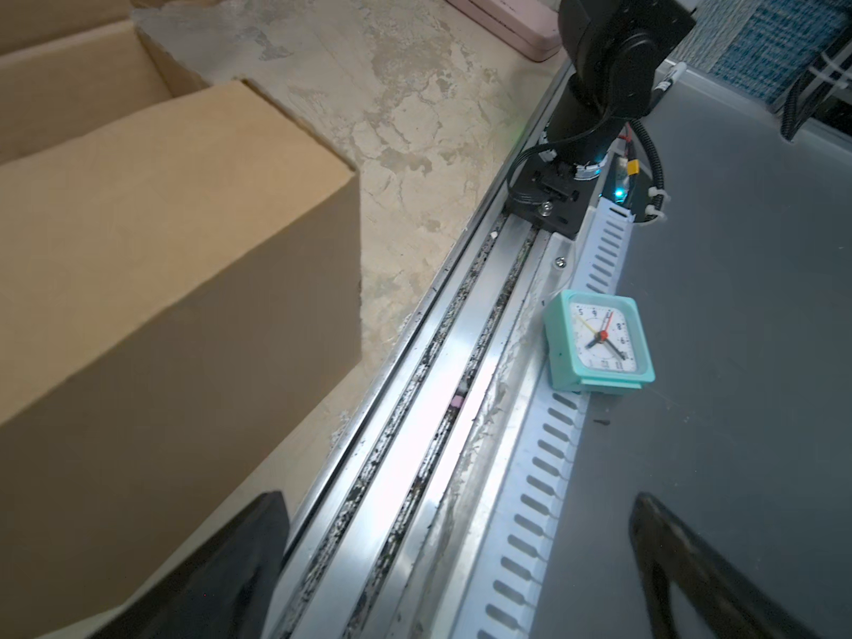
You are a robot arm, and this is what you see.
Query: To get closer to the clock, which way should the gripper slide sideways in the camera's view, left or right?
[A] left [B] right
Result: B
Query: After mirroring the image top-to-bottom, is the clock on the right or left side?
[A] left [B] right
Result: B
